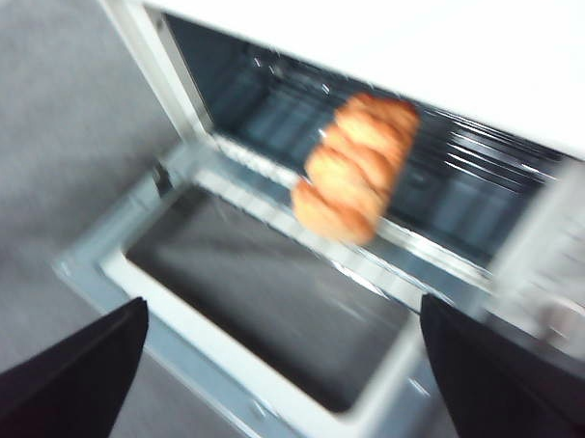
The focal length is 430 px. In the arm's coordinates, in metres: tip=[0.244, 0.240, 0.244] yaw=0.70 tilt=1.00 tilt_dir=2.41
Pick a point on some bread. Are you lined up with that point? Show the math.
Bread: at (362, 164)
Where the gripper would land if lowered vertically: (350, 428)
Gap right in the image ≈ 0.028 m
Gap up in the image ≈ 0.132 m
Image right, in the arm's axes = (cos(yaw), sin(yaw)) = (cos(0.70), sin(0.70)) = (0.765, 0.644)
Image up, in the arm's axes = (-sin(yaw), cos(yaw)) = (-0.644, 0.765)
Move = gap right × image right + gap up × image up = 0.028 × (0.765, 0.644) + 0.132 × (-0.644, 0.765) = (-0.064, 0.119) m
Target = tip + move = (0.244, 0.240) + (-0.064, 0.119) = (0.180, 0.359) m
Length of the move = √((-0.064)² + 0.119²) = 0.135 m
Lined up (within 0.02 m)? 0.135 ≥ 0.02, so no
